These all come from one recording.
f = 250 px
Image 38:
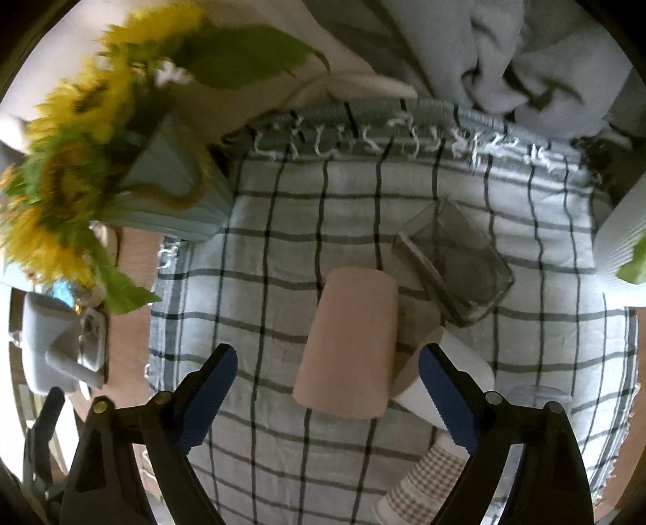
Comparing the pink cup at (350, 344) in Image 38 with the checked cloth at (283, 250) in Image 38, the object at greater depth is the checked cloth.
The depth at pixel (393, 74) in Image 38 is 0.219 m.
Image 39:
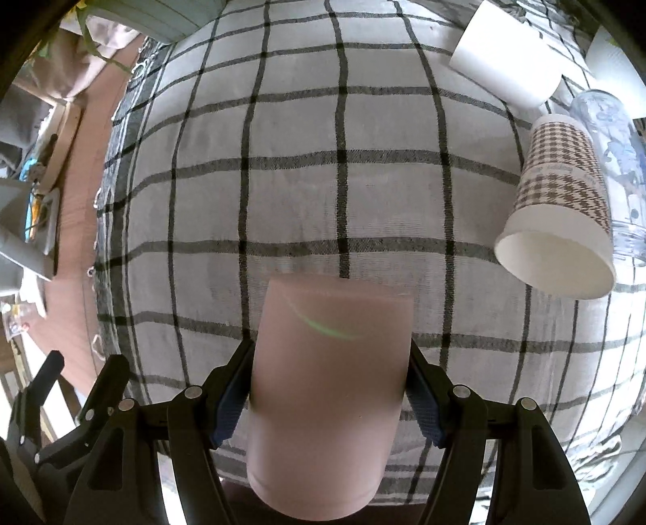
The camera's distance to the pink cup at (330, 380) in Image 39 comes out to 0.081 m.
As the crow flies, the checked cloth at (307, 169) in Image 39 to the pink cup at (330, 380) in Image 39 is 0.113 m.
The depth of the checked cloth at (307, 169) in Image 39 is 0.135 m.
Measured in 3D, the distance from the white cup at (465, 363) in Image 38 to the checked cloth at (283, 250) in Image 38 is 0.206 m.
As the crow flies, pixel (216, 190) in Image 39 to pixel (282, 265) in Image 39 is 0.068 m.
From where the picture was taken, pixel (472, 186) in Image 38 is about 0.226 m away.
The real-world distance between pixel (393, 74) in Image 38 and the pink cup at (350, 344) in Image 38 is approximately 0.305 m.
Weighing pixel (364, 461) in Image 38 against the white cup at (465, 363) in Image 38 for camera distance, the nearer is the white cup at (465, 363) in Image 38.
